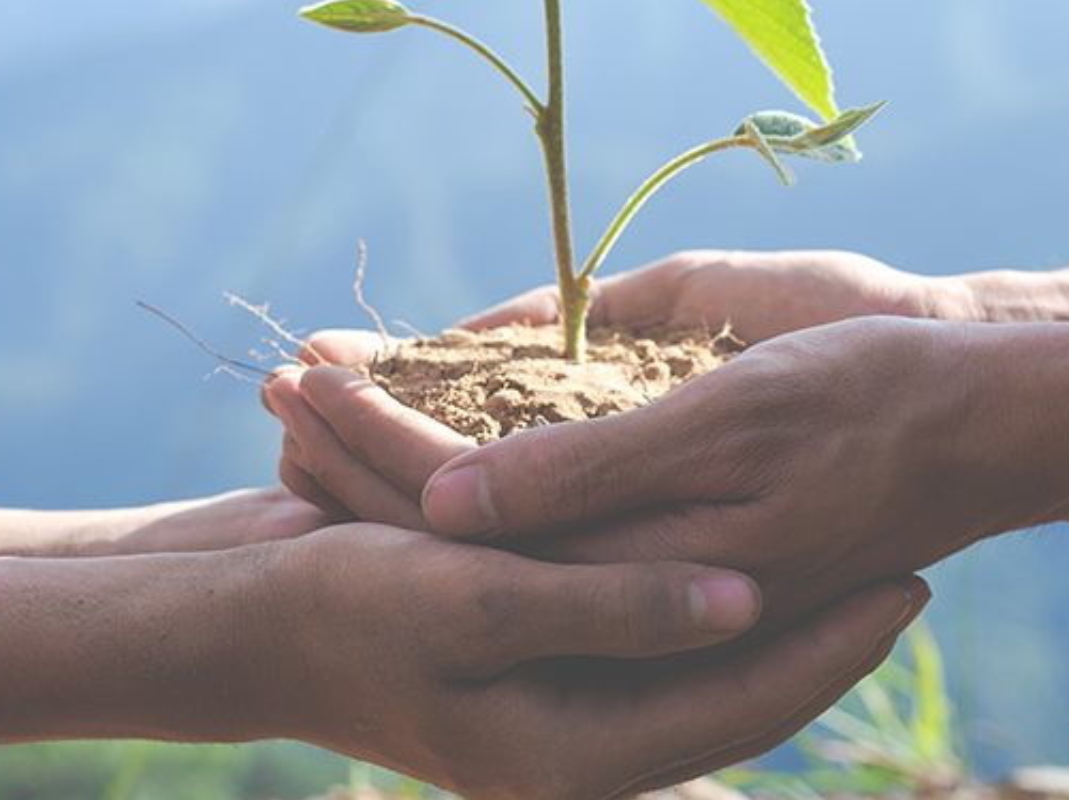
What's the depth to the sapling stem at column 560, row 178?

about 33.8 cm

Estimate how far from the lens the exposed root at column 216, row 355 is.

about 34.9 cm

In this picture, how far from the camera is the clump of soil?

about 32.7 cm

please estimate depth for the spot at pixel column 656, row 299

about 41.3 cm

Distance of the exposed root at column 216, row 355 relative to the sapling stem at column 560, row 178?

about 9.1 cm

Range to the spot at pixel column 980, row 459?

about 29.0 cm

